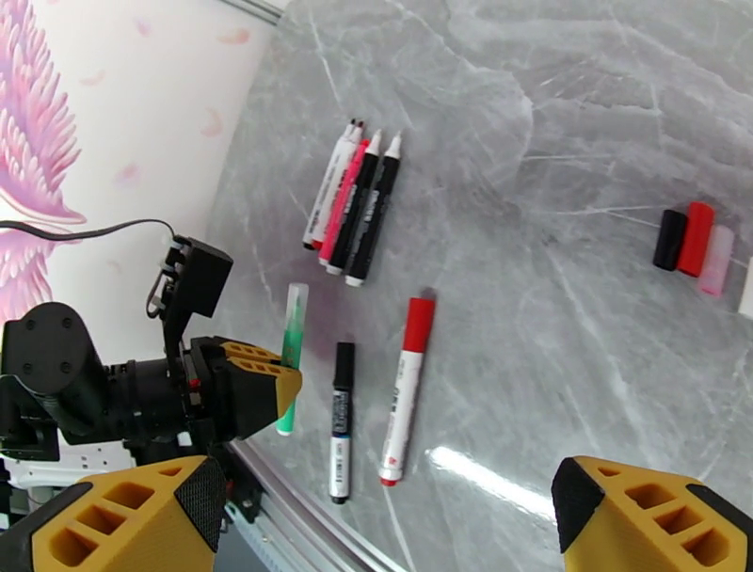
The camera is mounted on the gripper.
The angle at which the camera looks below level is 44 degrees.
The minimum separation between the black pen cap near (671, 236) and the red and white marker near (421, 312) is 15.5 cm.
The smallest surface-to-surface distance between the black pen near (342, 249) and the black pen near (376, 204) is 1.7 cm.
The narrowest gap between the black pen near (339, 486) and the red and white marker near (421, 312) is 4.8 cm.
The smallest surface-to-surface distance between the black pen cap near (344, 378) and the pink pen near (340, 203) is 7.3 cm.
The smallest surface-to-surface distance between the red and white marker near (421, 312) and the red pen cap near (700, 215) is 16.8 cm.
